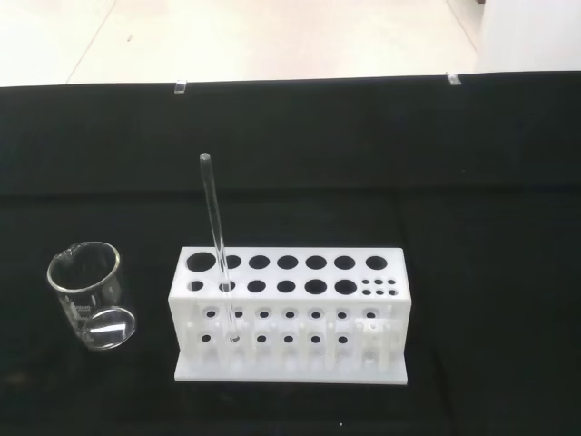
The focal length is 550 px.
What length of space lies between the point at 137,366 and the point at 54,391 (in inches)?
3.17

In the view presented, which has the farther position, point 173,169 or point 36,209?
point 173,169

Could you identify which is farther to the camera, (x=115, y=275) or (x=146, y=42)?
(x=146, y=42)

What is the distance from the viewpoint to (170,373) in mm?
562

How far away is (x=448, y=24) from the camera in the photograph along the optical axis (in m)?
2.87

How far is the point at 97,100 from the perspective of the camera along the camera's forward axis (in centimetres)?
98.0

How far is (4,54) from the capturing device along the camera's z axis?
2.60 m

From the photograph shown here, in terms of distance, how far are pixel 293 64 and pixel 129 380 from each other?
7.303ft

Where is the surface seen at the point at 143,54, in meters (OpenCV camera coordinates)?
(-0.719, -0.794, 2.687)

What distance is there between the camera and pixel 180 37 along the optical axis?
282.5 cm

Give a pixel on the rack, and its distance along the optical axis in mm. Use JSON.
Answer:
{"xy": [289, 313], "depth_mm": 530}

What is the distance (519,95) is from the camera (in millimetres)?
965

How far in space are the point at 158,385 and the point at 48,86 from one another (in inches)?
27.42

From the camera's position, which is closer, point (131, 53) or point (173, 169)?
point (173, 169)

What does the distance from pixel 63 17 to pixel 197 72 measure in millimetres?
939

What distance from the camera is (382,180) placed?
0.80m

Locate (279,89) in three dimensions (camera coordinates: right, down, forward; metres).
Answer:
(-0.026, -0.234, 1.002)

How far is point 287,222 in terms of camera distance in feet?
2.40

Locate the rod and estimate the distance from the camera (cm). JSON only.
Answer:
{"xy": [219, 246], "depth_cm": 48.4}
